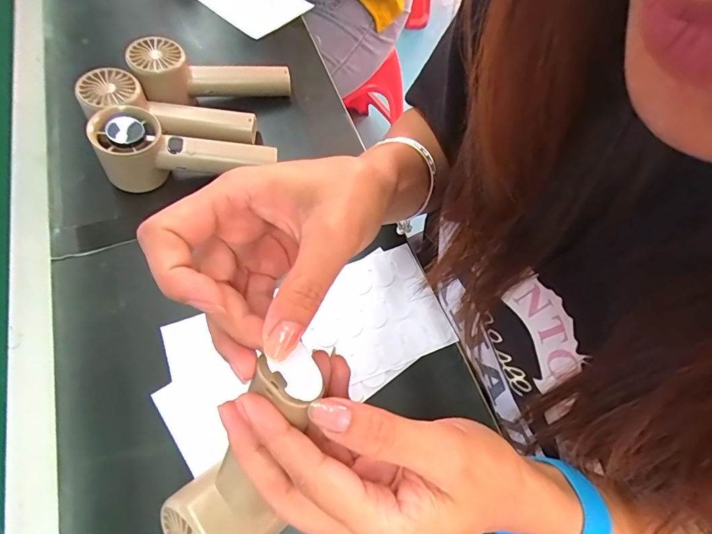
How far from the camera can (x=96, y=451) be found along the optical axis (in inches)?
11.85

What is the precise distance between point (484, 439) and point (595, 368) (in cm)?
8.6

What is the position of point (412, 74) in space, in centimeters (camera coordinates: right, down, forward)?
(22.5, -76.5, 166.0)

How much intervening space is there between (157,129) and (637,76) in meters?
0.38

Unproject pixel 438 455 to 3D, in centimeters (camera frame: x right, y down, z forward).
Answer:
(3.2, 7.5, 16.5)

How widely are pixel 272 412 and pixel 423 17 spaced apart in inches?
67.94

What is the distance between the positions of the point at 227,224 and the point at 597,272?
0.599 ft

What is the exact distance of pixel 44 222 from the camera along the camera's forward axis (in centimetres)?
38.2

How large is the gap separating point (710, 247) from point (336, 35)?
2.382 feet

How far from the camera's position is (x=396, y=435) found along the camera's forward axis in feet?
0.55

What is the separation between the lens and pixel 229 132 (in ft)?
1.36

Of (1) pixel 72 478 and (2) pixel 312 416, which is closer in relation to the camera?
(2) pixel 312 416

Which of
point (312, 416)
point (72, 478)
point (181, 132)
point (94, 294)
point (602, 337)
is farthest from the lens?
point (181, 132)

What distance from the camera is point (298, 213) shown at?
18.3 centimetres

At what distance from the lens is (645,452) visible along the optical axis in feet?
0.65

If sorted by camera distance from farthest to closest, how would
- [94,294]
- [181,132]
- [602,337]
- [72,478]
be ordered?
[181,132], [94,294], [72,478], [602,337]

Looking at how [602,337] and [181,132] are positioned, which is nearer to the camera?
[602,337]

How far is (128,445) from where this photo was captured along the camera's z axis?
306 millimetres

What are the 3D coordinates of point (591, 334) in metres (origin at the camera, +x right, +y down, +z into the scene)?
(0.127, 0.036, 0.225)

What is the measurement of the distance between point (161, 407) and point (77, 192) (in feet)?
0.75

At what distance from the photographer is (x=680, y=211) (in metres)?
0.17

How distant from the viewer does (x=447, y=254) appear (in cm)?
26.7

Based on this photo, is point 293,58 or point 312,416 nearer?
point 312,416
